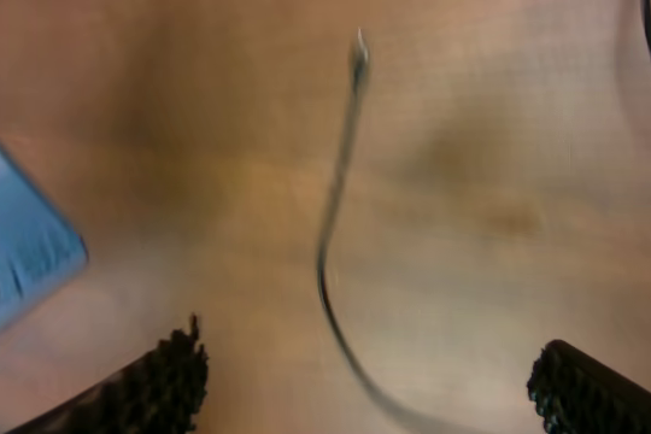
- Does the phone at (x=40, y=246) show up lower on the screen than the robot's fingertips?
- No.
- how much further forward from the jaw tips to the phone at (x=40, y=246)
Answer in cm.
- About 9.2 cm.
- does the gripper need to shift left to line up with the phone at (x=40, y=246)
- Yes.
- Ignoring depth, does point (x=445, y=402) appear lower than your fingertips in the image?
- Yes.
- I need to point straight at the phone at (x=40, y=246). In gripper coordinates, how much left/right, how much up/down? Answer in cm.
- Left 16.5 cm / down 2.1 cm.
